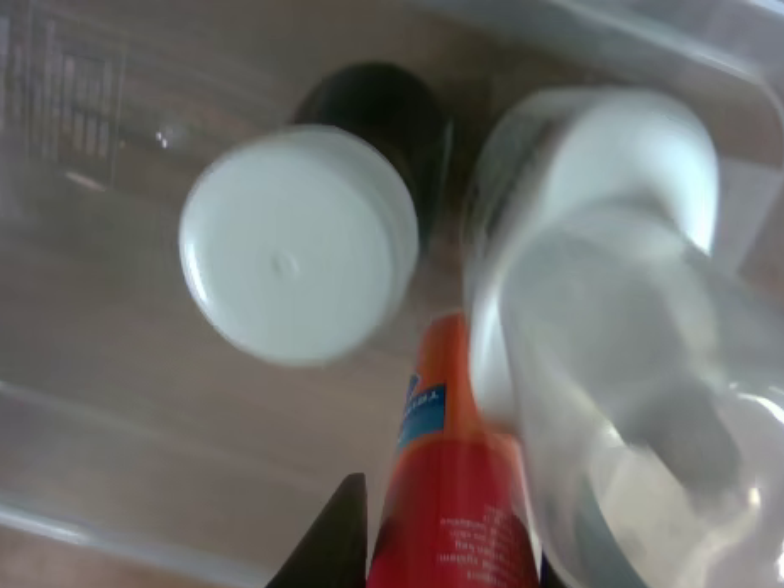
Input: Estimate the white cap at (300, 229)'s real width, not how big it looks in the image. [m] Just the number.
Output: 0.032
